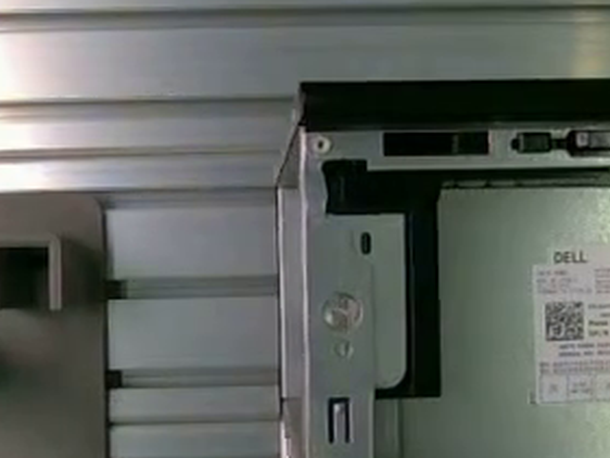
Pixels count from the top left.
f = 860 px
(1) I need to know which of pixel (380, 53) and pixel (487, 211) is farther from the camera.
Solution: Pixel (380, 53)
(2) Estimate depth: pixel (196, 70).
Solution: 0.385 metres
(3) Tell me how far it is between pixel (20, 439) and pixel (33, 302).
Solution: 0.063 metres
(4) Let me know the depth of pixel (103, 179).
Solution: 0.379 metres
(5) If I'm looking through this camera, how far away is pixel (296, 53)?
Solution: 0.389 metres
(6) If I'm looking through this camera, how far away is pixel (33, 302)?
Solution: 0.355 metres
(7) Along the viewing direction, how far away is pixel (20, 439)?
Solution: 0.365 metres
